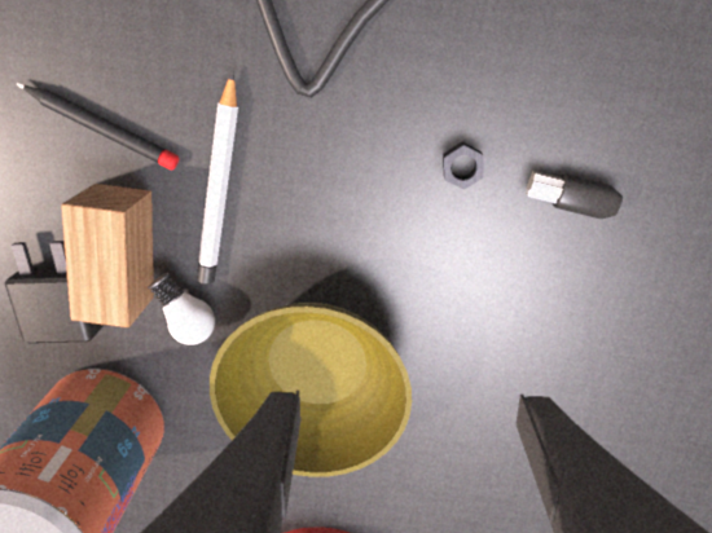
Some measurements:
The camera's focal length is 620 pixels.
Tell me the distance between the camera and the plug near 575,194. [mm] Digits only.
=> 304
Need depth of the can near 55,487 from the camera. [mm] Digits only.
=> 290
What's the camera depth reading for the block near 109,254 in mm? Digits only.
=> 306
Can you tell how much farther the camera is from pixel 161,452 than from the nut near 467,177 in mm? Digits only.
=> 90
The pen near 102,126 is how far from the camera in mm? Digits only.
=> 310
